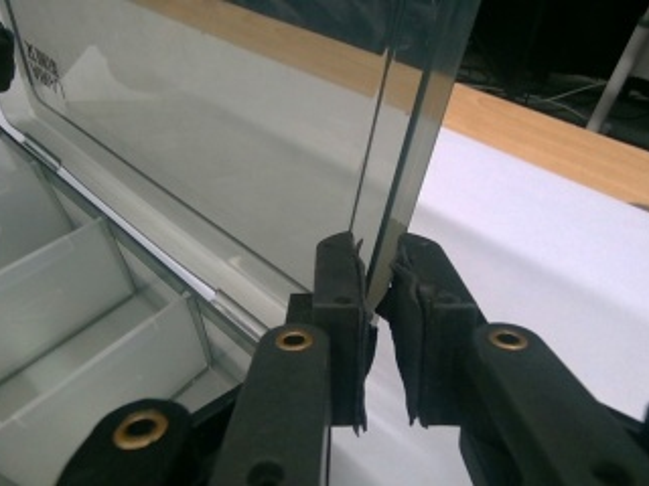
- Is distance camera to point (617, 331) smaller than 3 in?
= Nope.
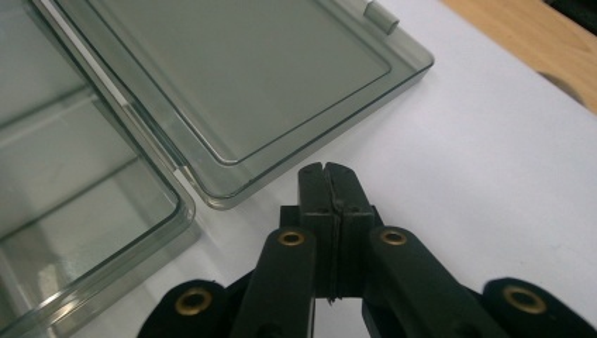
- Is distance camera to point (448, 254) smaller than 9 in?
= Yep.
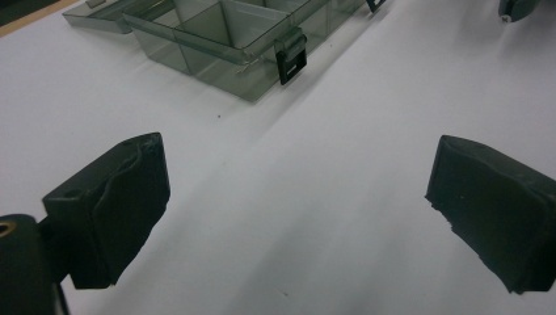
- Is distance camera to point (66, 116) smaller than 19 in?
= Yep.
